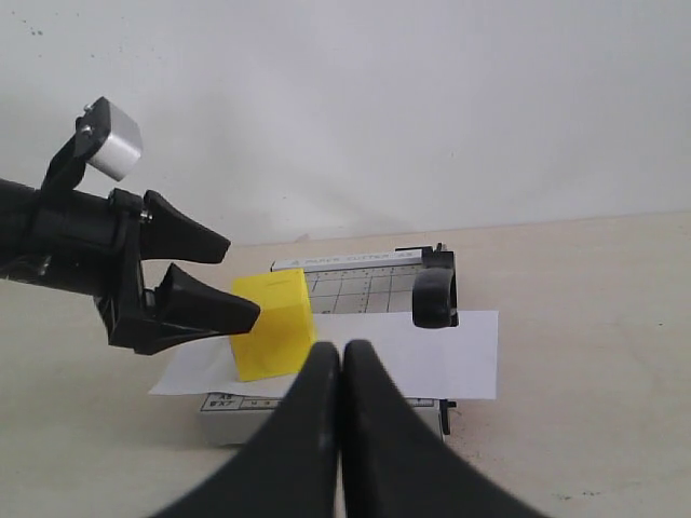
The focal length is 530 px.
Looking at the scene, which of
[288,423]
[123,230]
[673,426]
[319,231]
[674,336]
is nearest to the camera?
[288,423]

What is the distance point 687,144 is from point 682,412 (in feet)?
1.134

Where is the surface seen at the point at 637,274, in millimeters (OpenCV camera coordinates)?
(285, 37, 522)

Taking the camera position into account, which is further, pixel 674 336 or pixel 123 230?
pixel 674 336

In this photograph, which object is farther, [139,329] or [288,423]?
[139,329]

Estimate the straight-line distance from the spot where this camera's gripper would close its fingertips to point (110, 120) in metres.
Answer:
0.242

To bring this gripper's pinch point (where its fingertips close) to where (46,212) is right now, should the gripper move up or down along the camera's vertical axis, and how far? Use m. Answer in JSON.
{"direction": "up", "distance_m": 0.046}

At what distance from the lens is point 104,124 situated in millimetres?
299

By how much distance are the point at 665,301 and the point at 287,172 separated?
44.0 cm

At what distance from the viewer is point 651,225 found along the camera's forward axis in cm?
60.6

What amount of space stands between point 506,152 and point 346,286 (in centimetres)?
26.1

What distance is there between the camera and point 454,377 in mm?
374

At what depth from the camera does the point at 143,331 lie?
0.304 m

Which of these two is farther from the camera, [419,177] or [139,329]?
[419,177]

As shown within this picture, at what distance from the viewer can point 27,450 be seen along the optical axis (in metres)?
0.446

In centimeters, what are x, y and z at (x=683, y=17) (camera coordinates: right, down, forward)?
(33.9, -21.9, 53.4)

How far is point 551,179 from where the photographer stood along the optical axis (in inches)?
24.87

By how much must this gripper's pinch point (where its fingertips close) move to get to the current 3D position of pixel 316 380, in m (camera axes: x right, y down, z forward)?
(-0.004, -0.006, -0.025)

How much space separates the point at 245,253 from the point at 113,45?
0.999 ft

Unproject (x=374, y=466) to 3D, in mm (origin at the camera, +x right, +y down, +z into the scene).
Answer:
(4, 30, 70)

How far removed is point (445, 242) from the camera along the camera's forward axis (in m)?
0.657

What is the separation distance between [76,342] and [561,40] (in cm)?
61.8

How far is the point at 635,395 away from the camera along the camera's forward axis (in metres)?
0.386

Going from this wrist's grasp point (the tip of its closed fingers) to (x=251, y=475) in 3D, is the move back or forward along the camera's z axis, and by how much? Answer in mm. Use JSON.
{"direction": "back", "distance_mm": 52}

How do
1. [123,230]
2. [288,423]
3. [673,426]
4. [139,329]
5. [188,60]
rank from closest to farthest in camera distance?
[288,423]
[139,329]
[123,230]
[673,426]
[188,60]

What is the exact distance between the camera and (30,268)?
0.305 meters

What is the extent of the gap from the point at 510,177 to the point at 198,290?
1.447 feet
